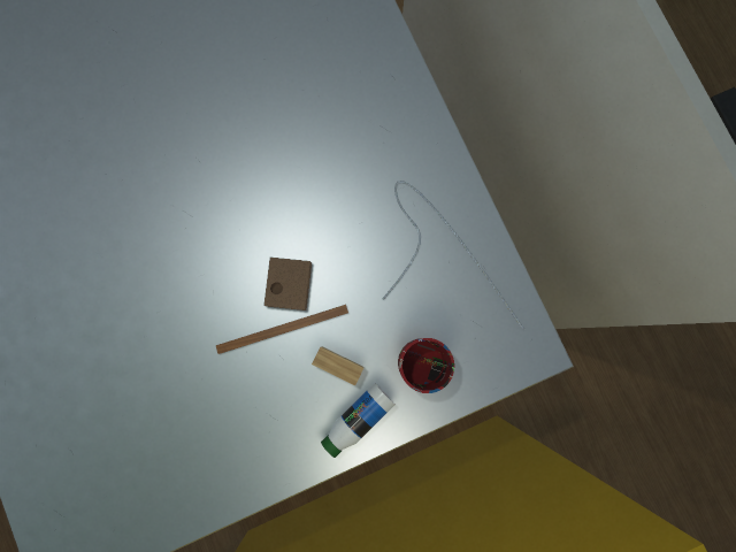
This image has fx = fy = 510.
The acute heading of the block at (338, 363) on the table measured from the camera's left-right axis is 26°.
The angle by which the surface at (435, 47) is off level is 90°.
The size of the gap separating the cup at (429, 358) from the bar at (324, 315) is 0.09 m.
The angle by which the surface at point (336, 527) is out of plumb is 0°.
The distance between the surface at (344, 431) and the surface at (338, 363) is 0.09 m.
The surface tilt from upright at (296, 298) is 90°.
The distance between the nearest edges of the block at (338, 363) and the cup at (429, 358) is 0.05 m.
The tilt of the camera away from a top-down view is 7°.
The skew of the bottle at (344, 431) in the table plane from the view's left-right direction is 44°.
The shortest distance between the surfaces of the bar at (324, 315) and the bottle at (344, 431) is 0.11 m.
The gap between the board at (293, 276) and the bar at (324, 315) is 0.01 m.
